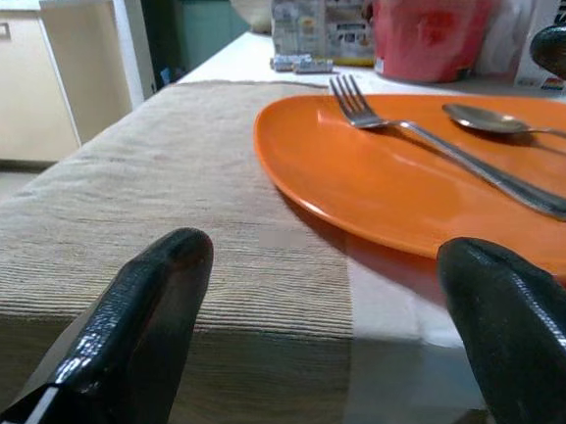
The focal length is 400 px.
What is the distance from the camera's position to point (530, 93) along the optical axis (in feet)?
1.202

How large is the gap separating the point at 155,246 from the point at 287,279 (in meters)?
0.070

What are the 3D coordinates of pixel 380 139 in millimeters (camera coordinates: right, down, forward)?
(62, -46, 253)

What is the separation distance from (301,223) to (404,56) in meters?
0.290

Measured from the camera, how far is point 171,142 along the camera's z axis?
26.5 centimetres

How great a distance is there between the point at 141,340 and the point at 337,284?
9.2 centimetres

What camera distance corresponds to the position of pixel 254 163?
23.5cm

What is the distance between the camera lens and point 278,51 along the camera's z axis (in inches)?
19.79

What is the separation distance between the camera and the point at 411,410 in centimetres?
14.9

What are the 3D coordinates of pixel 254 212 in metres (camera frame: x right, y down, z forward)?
(-0.013, 0.000, 0.188)

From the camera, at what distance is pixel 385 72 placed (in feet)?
1.371

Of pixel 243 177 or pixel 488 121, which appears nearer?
pixel 243 177

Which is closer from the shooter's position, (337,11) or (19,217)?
(19,217)

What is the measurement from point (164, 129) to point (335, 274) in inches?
7.56

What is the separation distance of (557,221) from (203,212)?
0.158m

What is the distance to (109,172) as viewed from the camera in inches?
8.88

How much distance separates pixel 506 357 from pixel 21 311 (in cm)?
14.8

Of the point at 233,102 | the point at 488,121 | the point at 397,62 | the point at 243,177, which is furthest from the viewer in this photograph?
the point at 397,62

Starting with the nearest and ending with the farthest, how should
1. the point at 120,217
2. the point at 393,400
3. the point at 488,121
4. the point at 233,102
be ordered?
the point at 393,400
the point at 120,217
the point at 488,121
the point at 233,102

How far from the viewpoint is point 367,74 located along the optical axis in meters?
0.440

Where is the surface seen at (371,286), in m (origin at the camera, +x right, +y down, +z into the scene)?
(0.032, 0.027, 0.144)

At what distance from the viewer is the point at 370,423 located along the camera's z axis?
164 mm

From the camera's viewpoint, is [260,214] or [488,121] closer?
[260,214]
